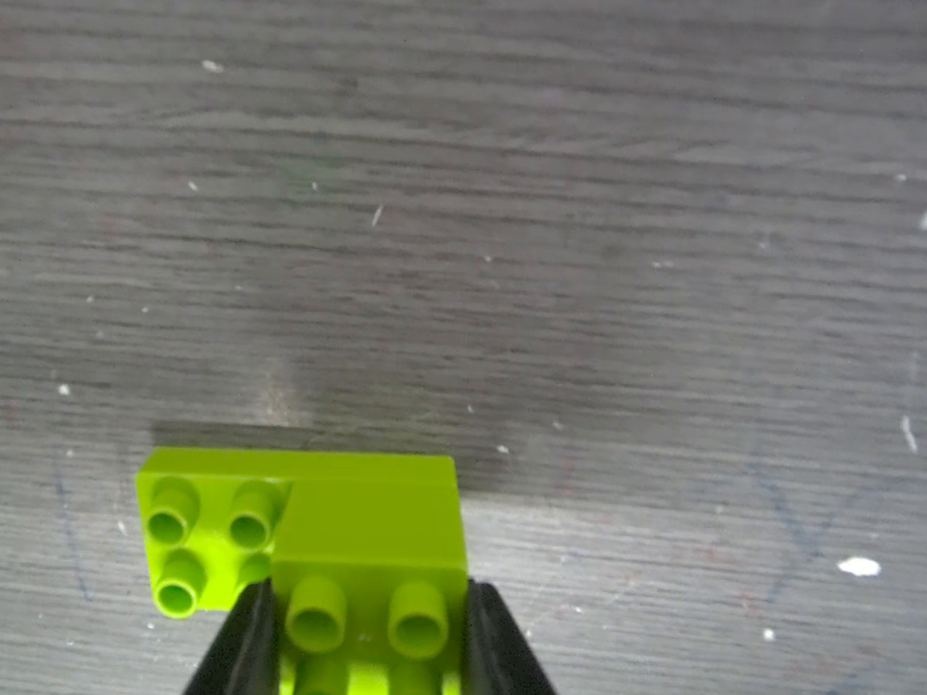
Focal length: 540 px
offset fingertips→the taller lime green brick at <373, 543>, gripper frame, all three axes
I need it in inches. Left: 0.1 inches / up: 0.6 inches / back: 0.0 inches
